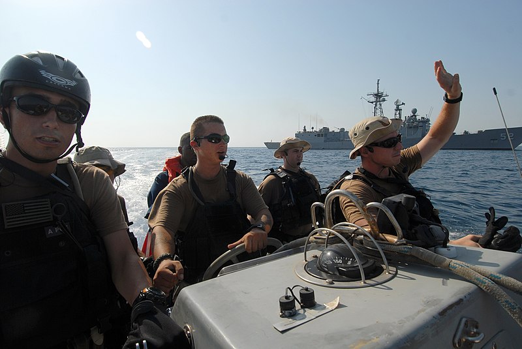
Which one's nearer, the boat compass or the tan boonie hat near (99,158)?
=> The boat compass
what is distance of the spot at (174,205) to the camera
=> 5.3 ft
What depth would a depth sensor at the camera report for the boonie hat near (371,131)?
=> 5.3 ft
